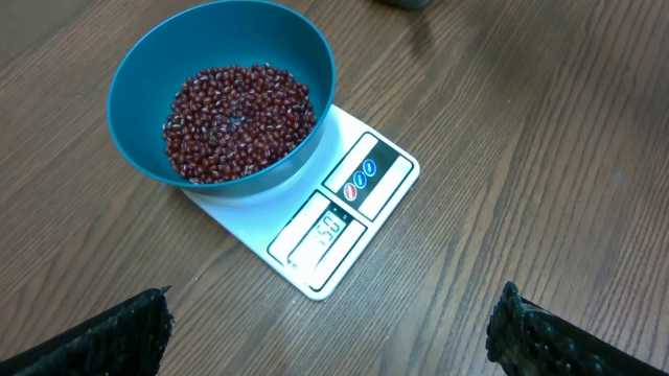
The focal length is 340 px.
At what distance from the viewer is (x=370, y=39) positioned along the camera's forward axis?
1.264ft

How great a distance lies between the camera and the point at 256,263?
0.292 meters

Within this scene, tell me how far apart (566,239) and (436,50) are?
0.231m

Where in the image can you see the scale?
(360, 179)

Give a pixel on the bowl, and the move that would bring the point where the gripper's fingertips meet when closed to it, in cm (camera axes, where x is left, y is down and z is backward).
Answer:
[261, 30], offset (6.3, -17.0, -19.5)

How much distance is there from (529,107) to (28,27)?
0.605 meters

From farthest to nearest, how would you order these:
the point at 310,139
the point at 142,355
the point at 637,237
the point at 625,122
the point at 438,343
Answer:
the point at 625,122
the point at 637,237
the point at 438,343
the point at 310,139
the point at 142,355

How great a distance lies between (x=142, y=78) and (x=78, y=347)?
0.850 ft

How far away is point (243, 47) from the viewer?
0.304m

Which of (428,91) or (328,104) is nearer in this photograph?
(328,104)

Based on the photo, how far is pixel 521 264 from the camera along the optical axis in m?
0.279

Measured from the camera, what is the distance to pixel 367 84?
36.0cm

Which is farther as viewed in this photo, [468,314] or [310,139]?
[468,314]

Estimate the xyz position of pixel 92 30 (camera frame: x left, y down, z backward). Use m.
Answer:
(0.305, -0.199, -0.420)

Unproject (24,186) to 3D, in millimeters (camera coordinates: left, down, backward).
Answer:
(312, -3, -337)

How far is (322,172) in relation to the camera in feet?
0.978

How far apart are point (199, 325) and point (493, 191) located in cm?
27.8

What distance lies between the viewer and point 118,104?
0.246 meters

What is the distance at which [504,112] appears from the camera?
1.106 ft
